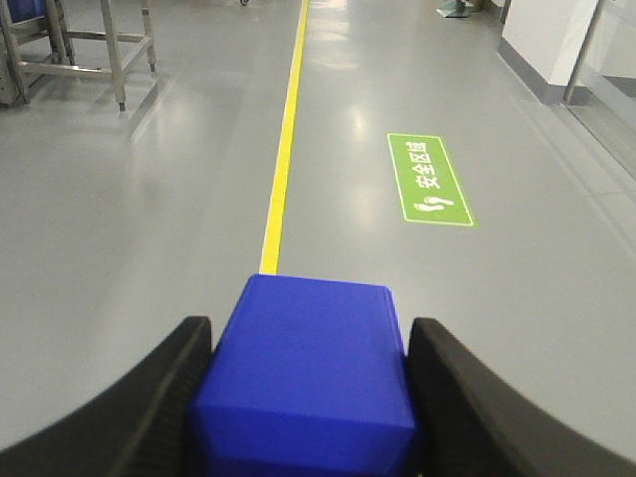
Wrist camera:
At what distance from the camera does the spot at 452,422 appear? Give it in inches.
3 inches.
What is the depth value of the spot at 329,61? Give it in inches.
132 inches.
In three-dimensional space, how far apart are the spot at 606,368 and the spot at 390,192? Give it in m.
0.99 metres.
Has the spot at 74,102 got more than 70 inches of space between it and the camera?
Yes.
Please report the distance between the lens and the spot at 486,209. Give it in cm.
206 centimetres.
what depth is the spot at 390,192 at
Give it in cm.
211 centimetres.
